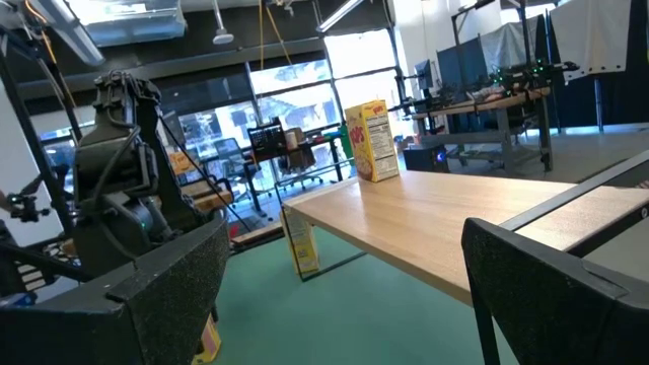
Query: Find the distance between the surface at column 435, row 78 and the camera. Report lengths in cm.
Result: ~486.1 centimeters
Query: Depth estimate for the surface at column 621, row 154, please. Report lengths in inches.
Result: ~133.4 inches
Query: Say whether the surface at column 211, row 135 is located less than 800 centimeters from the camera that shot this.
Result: yes
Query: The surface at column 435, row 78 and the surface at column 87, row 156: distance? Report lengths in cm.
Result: ~512.0 centimeters
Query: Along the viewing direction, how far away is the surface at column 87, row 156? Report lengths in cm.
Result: ~36.7 centimeters
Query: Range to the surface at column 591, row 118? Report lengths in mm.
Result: ~5083 millimeters
